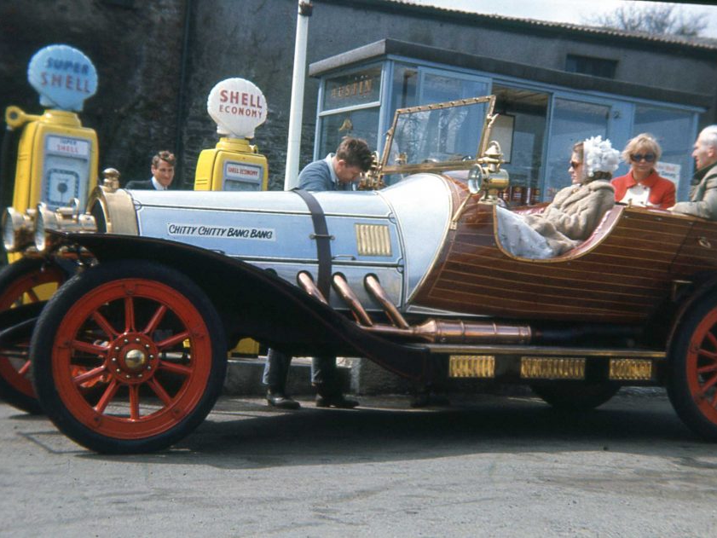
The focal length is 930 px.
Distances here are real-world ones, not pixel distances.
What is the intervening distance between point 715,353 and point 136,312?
3.30 m

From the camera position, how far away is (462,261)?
16.5 feet

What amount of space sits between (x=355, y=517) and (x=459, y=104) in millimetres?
3131

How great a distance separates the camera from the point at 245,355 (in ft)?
19.3

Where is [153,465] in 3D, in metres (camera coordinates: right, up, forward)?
(-0.87, -0.83, 3.97)

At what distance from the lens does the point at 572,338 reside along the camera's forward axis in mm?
5392

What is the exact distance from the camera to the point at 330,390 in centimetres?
617

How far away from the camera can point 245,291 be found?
178 inches

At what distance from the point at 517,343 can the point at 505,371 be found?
0.92 feet

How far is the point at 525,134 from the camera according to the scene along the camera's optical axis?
1017 centimetres

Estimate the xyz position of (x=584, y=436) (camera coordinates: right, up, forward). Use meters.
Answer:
(1.32, -0.98, 5.43)

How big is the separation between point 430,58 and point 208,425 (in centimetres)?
542

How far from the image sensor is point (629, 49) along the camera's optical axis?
60.0 ft

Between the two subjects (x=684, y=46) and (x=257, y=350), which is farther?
(x=684, y=46)

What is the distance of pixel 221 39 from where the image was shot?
1490 cm

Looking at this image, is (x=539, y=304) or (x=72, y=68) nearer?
(x=539, y=304)

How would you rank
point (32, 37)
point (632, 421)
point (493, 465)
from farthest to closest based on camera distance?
point (32, 37) > point (632, 421) > point (493, 465)

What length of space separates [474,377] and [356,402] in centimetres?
161

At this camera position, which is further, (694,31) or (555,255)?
(694,31)

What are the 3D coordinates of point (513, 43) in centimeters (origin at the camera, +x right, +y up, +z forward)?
(284, 412, 1707)

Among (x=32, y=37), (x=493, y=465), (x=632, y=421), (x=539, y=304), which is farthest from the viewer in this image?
(x=32, y=37)

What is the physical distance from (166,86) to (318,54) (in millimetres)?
2670

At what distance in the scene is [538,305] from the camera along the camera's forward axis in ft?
17.2
